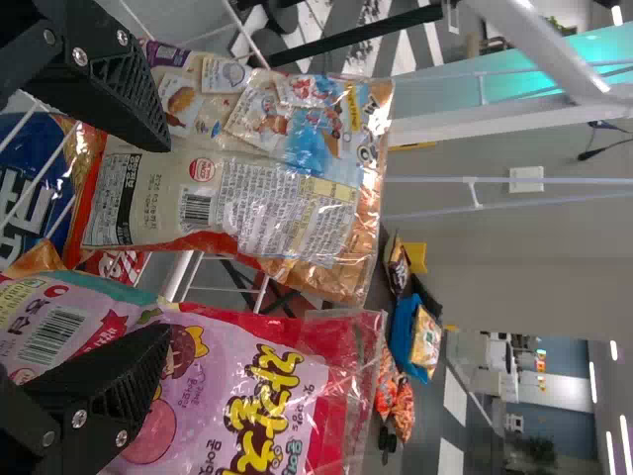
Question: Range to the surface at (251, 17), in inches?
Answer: 75.4

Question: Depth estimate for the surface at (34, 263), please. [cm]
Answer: 22.2

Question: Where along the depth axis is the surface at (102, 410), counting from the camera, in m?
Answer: 0.117

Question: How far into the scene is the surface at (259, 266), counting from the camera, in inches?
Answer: 10.2

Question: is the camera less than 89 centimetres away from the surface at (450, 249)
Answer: no

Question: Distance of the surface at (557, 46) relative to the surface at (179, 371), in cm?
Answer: 26.1

